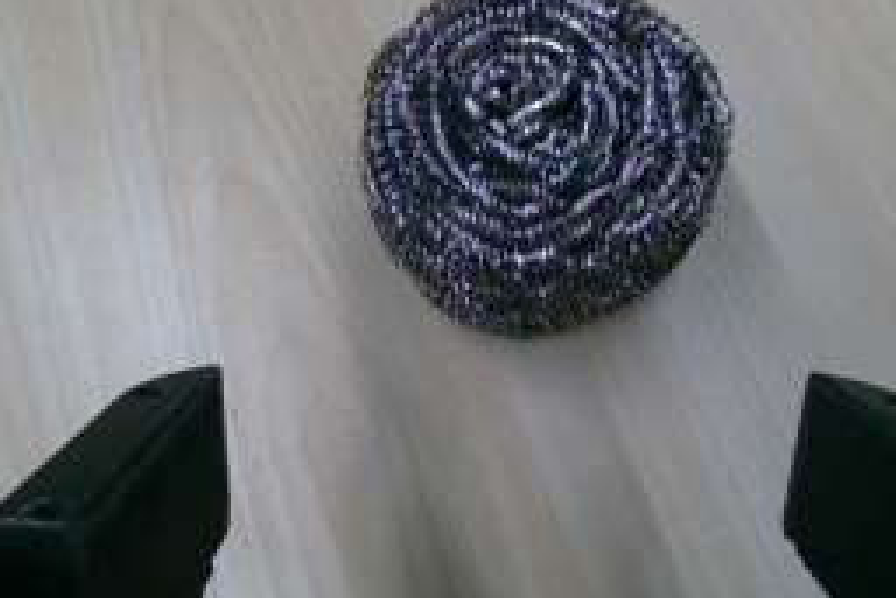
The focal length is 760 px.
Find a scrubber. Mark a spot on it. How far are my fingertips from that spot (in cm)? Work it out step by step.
Where the fingertips would meet: at (492, 411), depth: about 11.2 cm
Scrubber: at (544, 145), depth: about 11.2 cm
Forward = object depth - fingertip depth = 11.2 - 11.2 = 0.0 cm
Right of the fingertips: about 0.8 cm
Down from the fingertips: about -3.9 cm
Straight-line distance = sqrt(forward^2 + right^2 + down^2) = sqrt(0.0^2 + 0.8^2 + (-3.9)^2) = 4.0 cm
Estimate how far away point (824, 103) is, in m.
0.151
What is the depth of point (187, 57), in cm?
16.4
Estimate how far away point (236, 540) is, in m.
0.140
